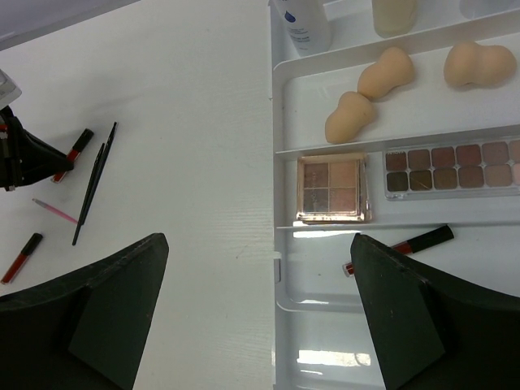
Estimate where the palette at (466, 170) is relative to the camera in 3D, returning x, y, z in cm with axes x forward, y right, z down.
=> 29.1, 19.3, -2.2
